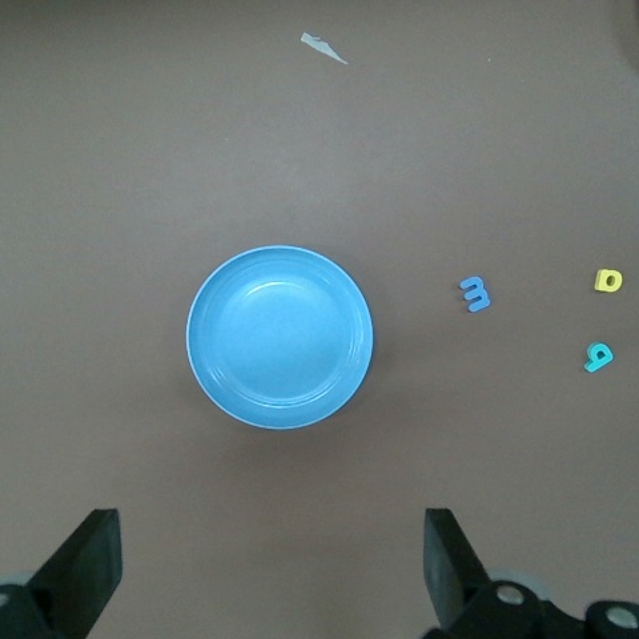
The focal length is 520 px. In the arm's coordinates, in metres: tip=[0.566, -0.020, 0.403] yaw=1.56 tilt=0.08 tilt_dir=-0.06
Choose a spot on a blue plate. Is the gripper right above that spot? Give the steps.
Blue plate: at (280, 326)
Spot straight below the gripper: (298, 321)
Gap right in the picture: about -0.020 m
Gap up in the picture: about -0.006 m
Picture right, in the arm's axes = (cos(yaw), sin(yaw)) = (cos(1.56), sin(1.56)) = (0.011, 1.000)
Picture up, in the arm's axes = (-sin(yaw), cos(yaw)) = (-1.000, 0.011)
Move = gap right * picture right + gap up * picture up = -0.020 * (0.011, 1.000) + (-0.006) * (-1.000, 0.011) = (0.006, -0.020) m
Target = tip + move = (0.566, -0.020) + (0.006, -0.020) = (0.572, -0.040) m
Length of the move = sqrt(0.006^2 + (-0.020)^2) = 0.021 m
Lined up (within 0.02 m)? 0.021 >= 0.02, so no
